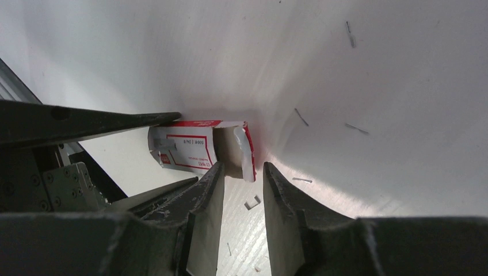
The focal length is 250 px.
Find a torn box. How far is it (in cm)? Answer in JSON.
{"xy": [190, 144], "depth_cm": 17.3}
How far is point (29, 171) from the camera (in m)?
0.134
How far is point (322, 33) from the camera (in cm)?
12.3
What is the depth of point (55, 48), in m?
0.281
